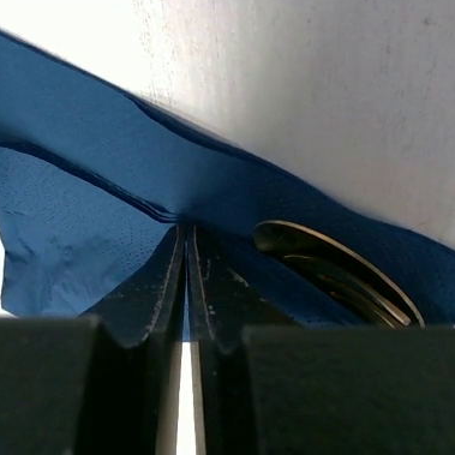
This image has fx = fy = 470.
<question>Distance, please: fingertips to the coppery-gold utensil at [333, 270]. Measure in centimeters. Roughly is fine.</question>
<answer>5</answer>
